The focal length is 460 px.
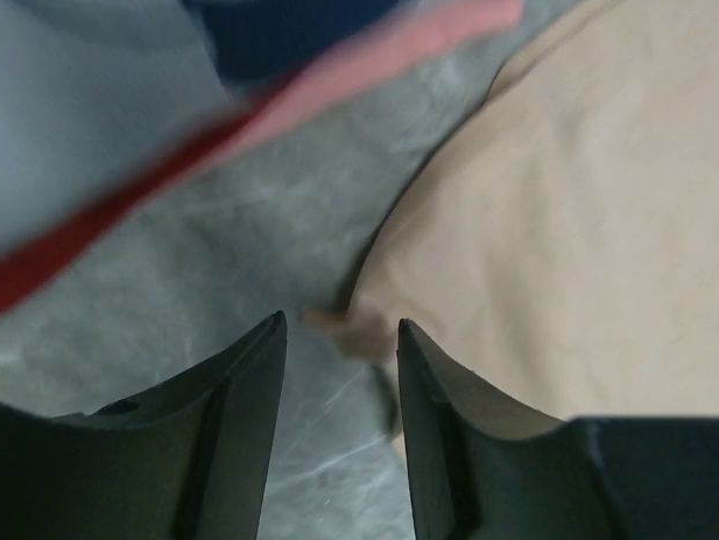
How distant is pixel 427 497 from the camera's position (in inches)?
3.31

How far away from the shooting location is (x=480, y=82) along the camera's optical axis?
0.596 feet

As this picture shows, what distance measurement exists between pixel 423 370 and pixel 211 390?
0.144ft

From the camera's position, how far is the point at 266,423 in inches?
4.70

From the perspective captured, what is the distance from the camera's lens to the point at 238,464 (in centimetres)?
9.4

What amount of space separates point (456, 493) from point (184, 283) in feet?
0.418

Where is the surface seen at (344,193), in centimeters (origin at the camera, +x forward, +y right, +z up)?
(17.4, -0.6, 2.9)

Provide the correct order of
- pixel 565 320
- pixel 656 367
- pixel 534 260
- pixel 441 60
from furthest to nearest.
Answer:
pixel 656 367
pixel 565 320
pixel 534 260
pixel 441 60

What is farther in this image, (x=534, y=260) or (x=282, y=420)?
(x=534, y=260)

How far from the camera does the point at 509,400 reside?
8.4 centimetres

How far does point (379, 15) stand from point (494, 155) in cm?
8.5

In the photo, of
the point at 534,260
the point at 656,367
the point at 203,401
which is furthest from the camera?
the point at 656,367

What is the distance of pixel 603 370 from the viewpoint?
27.2 centimetres

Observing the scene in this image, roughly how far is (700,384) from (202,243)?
35.4 centimetres

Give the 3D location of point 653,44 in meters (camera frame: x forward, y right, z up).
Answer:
(0.210, 0.136, 0.105)

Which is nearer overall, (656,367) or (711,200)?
(711,200)

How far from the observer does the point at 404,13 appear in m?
0.138

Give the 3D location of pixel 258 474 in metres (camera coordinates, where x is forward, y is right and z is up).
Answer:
(0.112, -0.025, -0.051)

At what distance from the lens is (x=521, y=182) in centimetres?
20.5

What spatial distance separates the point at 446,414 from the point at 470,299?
5.67 inches

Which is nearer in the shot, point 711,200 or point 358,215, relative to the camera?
point 358,215

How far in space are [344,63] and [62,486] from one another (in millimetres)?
126

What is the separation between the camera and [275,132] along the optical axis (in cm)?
14.2
